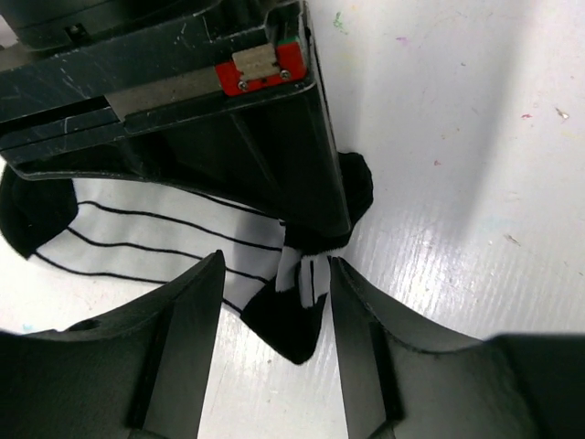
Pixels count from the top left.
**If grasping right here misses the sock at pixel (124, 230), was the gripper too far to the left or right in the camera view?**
right

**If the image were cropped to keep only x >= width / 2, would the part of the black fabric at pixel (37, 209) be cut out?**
yes

